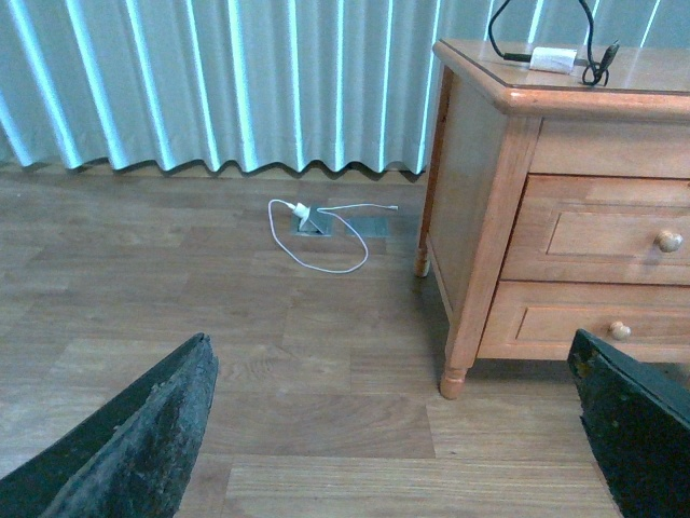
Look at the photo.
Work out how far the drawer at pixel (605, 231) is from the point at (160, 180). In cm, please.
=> 135.3
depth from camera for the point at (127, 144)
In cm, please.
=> 143.9
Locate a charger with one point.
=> (553, 59)
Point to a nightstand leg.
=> (453, 379)
